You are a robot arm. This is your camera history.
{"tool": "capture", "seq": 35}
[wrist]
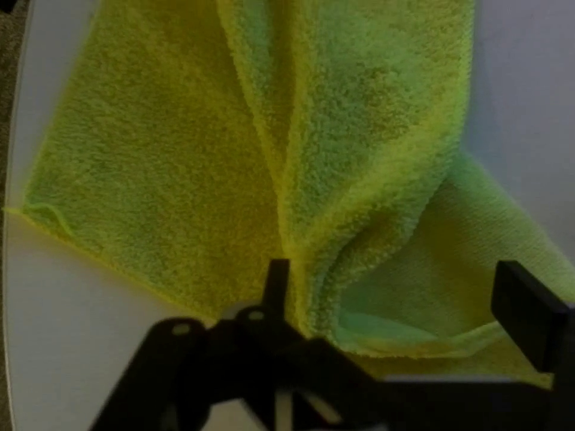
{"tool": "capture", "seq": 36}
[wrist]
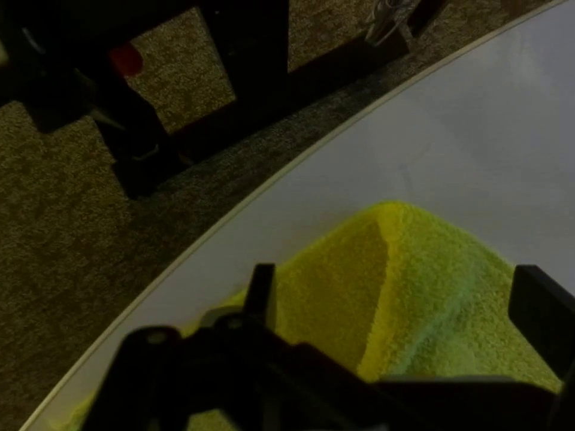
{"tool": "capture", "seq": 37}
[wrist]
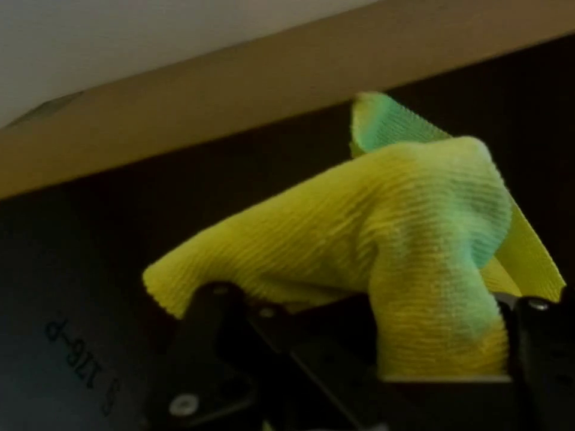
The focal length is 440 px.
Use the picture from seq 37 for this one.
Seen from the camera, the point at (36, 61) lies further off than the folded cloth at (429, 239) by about 32.3 cm.
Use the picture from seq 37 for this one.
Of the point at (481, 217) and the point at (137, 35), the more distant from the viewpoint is the point at (137, 35).
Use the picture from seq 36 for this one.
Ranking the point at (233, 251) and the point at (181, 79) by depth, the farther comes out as the point at (181, 79).
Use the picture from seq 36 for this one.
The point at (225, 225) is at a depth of 19.2 cm.
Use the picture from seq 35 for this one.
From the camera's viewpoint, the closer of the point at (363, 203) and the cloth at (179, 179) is the point at (363, 203).
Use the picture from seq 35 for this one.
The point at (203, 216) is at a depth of 20.7 cm.
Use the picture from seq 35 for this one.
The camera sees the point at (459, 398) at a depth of 8.8 cm.
